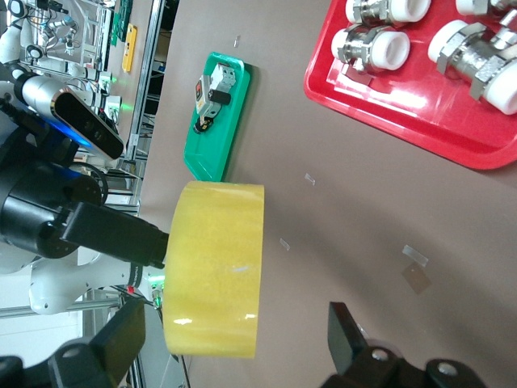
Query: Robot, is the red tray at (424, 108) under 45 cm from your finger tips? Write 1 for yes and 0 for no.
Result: 1
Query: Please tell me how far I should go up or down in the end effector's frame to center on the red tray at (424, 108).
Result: up 13.6 cm
